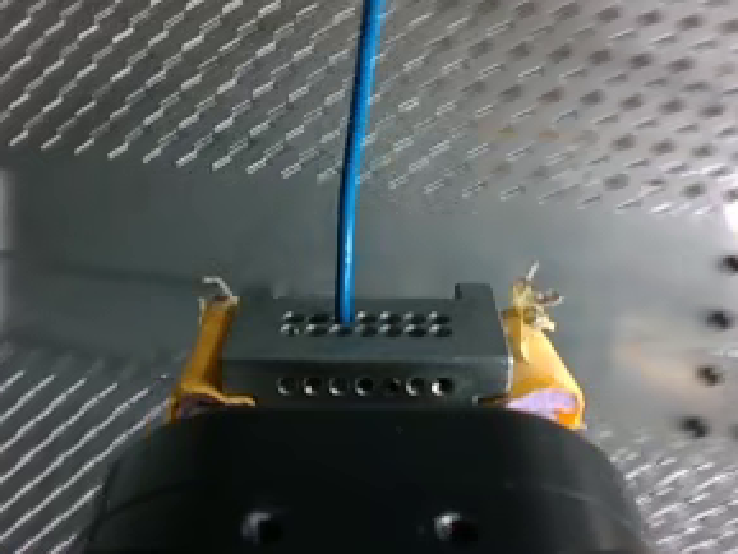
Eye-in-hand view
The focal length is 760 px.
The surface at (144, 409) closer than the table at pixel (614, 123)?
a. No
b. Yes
a
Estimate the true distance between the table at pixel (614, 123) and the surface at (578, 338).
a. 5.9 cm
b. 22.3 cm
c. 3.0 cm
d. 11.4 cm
d
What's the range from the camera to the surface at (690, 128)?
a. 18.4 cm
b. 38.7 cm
b
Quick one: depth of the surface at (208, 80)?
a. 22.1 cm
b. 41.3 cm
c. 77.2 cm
b
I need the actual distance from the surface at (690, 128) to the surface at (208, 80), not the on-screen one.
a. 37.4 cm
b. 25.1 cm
b
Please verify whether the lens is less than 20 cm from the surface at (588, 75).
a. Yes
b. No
b
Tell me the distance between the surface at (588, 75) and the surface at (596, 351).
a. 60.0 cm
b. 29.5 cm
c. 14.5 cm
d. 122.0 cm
c
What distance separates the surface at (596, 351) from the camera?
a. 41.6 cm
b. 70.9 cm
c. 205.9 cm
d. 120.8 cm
a
